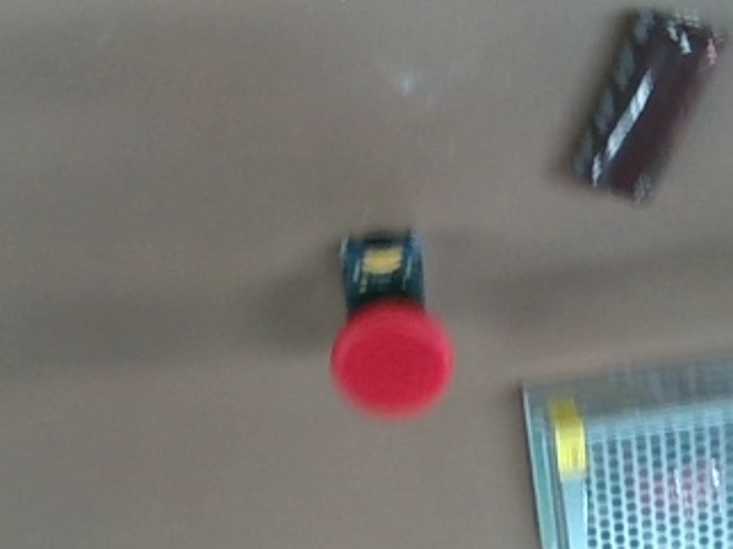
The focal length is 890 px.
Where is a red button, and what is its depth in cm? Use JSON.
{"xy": [392, 351], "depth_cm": 28.7}
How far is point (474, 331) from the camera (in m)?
0.36
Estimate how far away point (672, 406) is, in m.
0.33
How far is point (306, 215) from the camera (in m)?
0.34
